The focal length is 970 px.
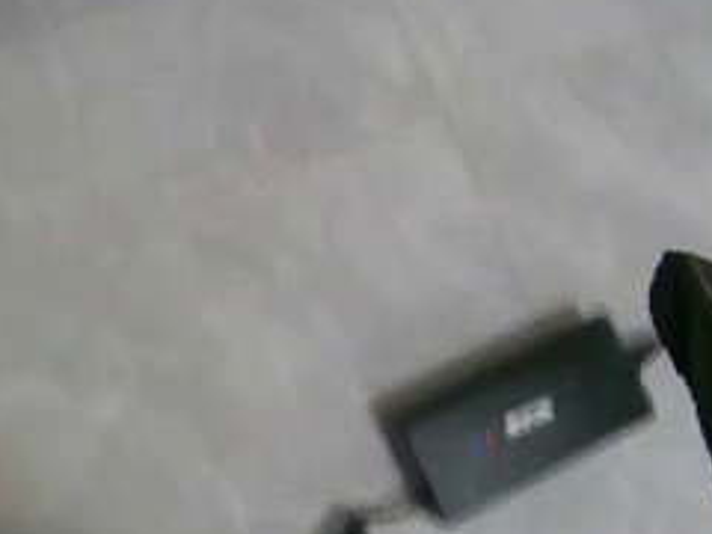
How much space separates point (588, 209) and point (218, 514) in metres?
0.40

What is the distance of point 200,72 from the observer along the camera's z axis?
80.9cm

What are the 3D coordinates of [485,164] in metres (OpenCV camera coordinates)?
(0.105, -0.086, 0.850)

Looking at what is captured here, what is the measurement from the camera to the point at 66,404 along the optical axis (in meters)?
0.74

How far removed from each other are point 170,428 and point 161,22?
1.113ft

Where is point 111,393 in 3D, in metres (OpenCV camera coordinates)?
(-0.194, 0.100, 0.750)

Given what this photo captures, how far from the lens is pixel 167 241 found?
779 millimetres

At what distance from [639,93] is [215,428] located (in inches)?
18.42

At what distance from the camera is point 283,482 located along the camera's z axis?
770mm

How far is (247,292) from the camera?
0.79 metres

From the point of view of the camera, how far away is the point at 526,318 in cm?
83.4

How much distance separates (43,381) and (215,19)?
0.34 m

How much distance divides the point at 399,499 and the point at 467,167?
28.2 cm

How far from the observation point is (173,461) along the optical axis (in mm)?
753

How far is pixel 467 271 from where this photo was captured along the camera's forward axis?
830 millimetres

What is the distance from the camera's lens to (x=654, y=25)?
0.91 metres

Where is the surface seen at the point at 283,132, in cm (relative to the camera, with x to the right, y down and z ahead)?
(-6.3, -11.2, 81.6)

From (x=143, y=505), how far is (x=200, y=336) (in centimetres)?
14.0
